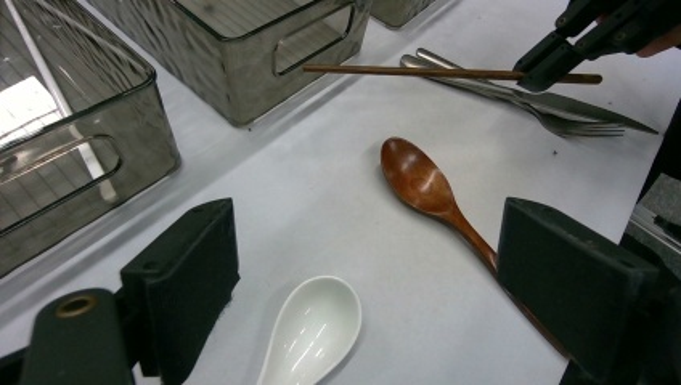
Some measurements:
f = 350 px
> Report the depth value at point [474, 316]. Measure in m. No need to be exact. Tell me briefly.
About 0.22 m from the camera.
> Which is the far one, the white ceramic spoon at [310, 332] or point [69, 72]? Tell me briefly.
Point [69, 72], by depth.
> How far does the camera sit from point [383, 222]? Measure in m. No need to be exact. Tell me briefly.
The camera is 0.24 m from point [383, 222].
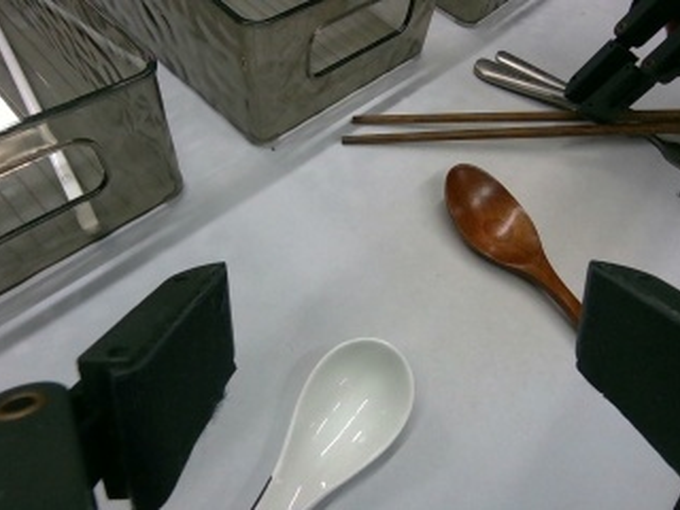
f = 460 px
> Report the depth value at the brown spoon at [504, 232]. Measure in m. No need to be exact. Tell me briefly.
About 0.23 m from the camera.
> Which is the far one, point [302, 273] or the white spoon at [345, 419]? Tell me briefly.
Point [302, 273], by depth.
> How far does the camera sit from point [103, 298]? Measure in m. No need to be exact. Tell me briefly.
The camera is 0.21 m from point [103, 298].
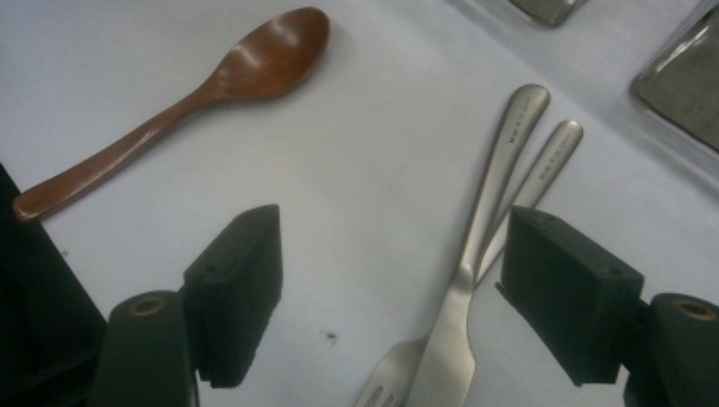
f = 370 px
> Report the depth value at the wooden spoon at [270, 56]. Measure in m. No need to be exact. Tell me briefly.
About 0.18 m from the camera.
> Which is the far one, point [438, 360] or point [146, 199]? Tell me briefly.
Point [146, 199], by depth.
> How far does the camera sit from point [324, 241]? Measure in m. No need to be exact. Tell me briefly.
The camera is 0.18 m from point [324, 241].
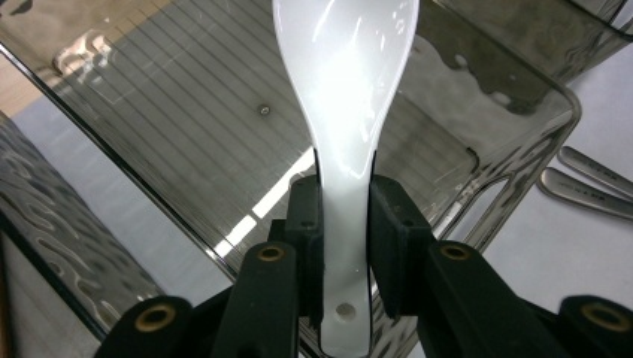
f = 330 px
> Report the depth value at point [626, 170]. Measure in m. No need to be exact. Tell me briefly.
About 0.22 m from the camera.
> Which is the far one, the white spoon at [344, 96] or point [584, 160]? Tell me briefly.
Point [584, 160], by depth.
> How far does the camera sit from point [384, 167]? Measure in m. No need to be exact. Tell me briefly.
The camera is 0.21 m from point [384, 167].
